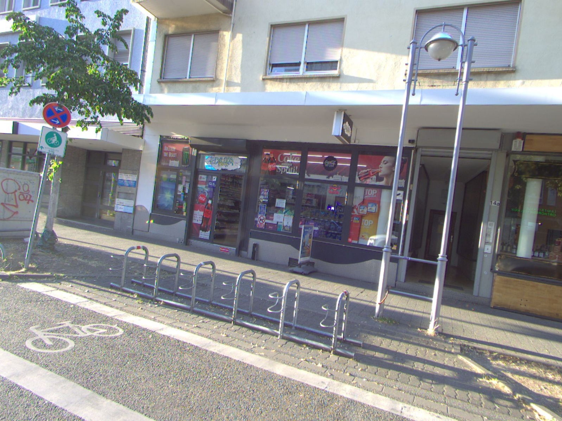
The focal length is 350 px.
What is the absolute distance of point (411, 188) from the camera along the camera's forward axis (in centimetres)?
805

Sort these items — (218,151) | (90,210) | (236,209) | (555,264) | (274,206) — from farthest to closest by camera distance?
(90,210), (236,209), (274,206), (218,151), (555,264)

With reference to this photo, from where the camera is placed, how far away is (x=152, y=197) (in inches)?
459

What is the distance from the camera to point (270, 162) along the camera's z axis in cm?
971

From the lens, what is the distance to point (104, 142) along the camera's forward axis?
1111cm

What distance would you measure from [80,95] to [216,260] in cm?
461

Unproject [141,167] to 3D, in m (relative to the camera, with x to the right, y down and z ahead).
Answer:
(-4.62, -1.38, 11.86)

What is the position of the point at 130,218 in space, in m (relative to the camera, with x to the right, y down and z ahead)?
(-5.02, 0.25, 11.91)

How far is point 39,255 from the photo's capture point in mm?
6901

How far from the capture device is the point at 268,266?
9156 mm

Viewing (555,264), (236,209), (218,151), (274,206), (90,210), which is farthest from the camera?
(90,210)

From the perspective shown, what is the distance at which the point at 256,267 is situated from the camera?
8.76 metres

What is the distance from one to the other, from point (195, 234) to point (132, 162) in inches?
138

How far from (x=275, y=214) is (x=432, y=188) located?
20.6ft

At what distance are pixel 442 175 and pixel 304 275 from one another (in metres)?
6.37

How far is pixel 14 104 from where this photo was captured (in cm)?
1509

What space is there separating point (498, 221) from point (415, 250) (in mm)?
3523

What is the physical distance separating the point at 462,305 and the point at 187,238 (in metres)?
7.76

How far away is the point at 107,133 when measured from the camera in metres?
10.6

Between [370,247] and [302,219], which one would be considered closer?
[370,247]

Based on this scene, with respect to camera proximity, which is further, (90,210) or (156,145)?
(90,210)

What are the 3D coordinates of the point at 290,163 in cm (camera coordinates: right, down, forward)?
(26, -123, 947)

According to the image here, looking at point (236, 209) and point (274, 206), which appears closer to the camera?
point (274, 206)
